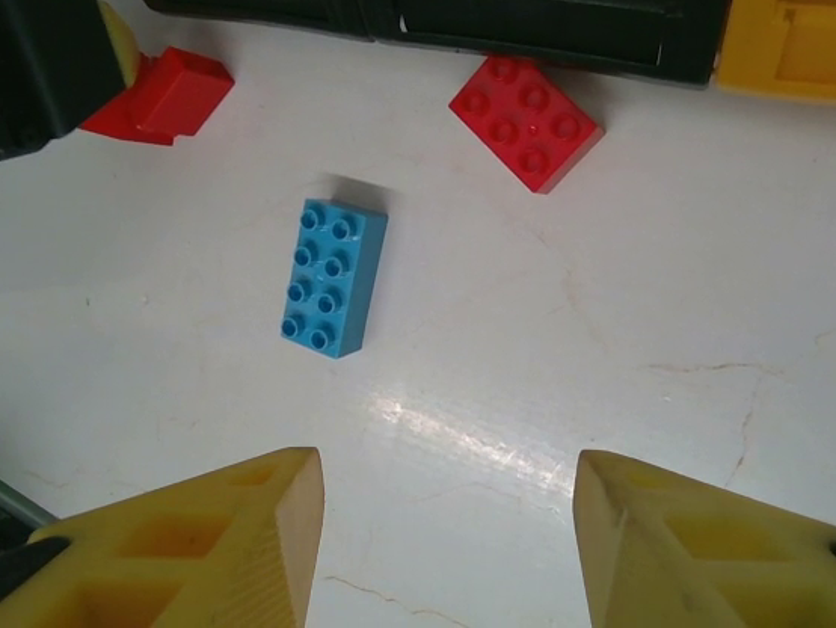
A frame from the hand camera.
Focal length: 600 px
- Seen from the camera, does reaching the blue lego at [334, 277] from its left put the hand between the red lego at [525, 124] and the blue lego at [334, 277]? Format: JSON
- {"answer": "no"}
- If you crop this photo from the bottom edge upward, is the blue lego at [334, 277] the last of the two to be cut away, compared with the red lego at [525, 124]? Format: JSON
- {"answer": "no"}
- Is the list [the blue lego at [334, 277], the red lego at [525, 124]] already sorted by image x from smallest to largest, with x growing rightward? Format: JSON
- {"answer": "yes"}
